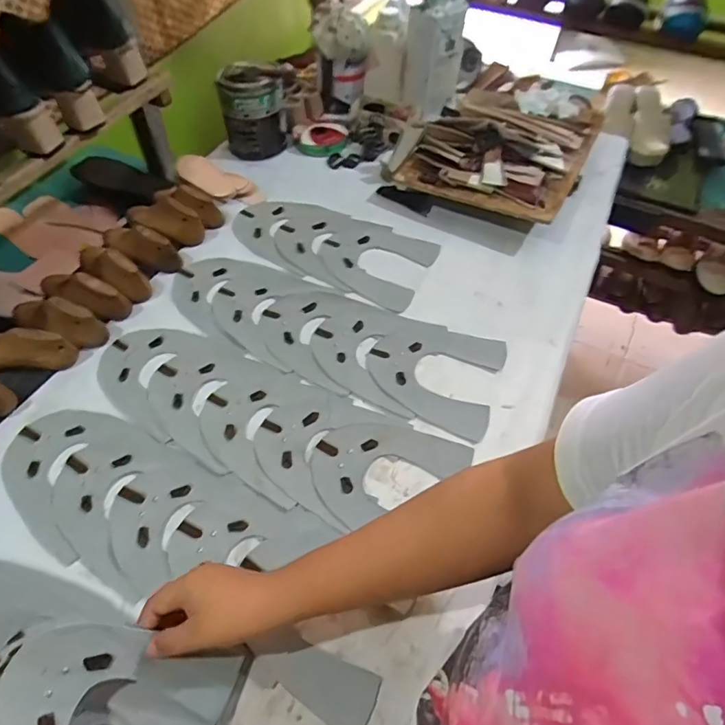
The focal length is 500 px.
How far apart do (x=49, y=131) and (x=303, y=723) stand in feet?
2.629

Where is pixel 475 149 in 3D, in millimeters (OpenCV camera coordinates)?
(178, -337, 799)

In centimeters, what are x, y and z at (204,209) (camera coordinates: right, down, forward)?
(-24.8, -23.9, 77.4)

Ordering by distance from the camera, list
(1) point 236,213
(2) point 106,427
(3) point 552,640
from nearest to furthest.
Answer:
(3) point 552,640, (2) point 106,427, (1) point 236,213

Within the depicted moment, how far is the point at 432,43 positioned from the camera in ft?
2.970

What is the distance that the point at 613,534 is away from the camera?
20.6cm

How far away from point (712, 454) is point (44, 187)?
1.306m

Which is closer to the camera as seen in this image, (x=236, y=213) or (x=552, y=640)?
(x=552, y=640)

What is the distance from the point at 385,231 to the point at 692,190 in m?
0.778

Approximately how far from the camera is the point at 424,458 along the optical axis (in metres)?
0.564

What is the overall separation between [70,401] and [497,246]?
646 mm

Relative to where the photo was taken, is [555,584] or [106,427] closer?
[555,584]

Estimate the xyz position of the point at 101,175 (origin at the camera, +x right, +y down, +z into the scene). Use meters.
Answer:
(-0.526, -0.376, 0.989)

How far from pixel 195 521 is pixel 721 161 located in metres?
1.312

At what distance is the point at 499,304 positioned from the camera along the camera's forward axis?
0.698m

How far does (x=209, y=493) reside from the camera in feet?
1.729

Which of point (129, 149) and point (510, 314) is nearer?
point (510, 314)

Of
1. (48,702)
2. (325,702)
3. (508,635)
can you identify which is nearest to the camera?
(508,635)

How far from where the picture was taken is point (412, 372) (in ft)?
2.086

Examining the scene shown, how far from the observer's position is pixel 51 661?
0.373 metres

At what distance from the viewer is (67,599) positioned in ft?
1.489

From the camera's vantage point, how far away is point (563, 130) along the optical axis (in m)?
0.870

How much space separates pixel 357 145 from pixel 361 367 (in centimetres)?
48.1
